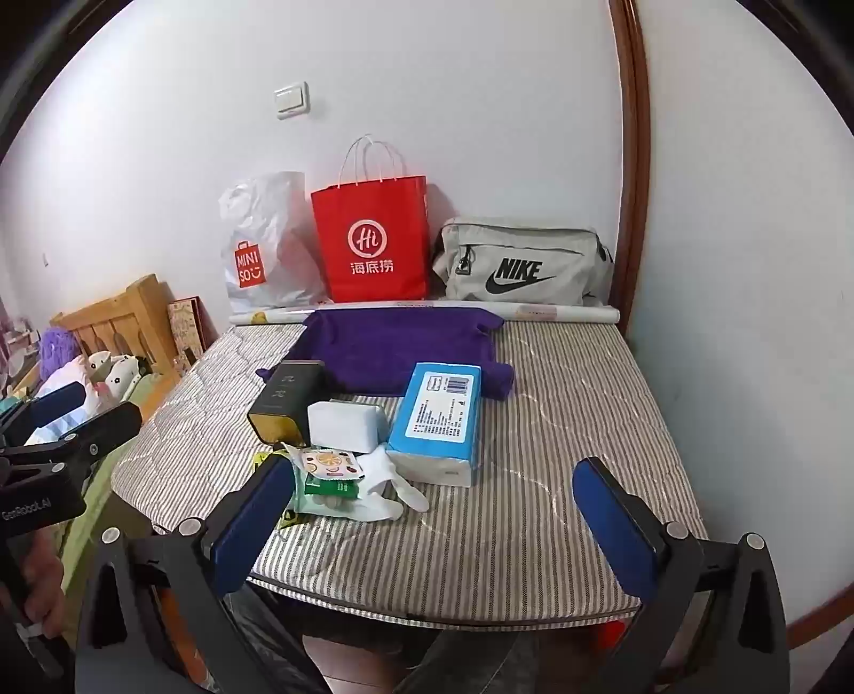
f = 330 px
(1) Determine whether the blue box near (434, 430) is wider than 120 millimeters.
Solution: no
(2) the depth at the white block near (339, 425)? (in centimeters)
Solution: 36.4
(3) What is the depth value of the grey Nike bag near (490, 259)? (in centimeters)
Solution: 63.0
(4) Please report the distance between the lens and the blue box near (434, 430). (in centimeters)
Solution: 35.0
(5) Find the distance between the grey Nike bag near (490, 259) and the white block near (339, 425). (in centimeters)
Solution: 44.6
